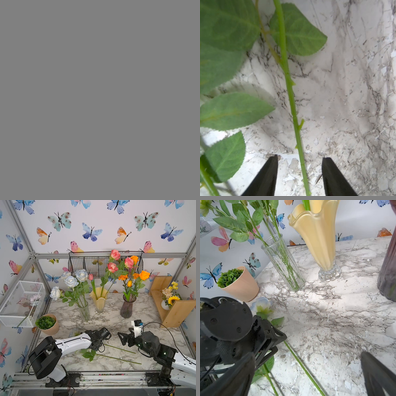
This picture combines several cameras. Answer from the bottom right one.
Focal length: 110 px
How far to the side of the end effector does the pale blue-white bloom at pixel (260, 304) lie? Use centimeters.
16.7 centimeters to the left

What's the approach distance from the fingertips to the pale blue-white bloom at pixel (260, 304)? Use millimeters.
about 288 millimeters

